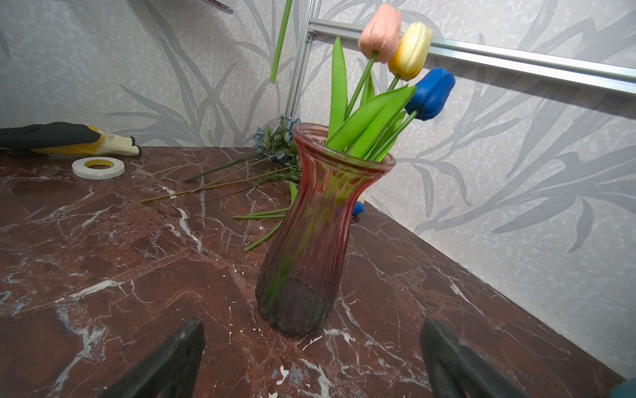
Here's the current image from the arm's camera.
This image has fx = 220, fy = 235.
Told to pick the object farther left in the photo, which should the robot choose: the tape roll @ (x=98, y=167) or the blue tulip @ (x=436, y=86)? The tape roll.
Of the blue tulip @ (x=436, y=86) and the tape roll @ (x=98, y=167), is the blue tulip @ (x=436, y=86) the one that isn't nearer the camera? No.
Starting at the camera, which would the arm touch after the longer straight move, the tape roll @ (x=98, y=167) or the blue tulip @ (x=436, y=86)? The tape roll.
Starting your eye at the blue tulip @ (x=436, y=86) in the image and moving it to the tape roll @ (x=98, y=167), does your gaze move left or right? Left.
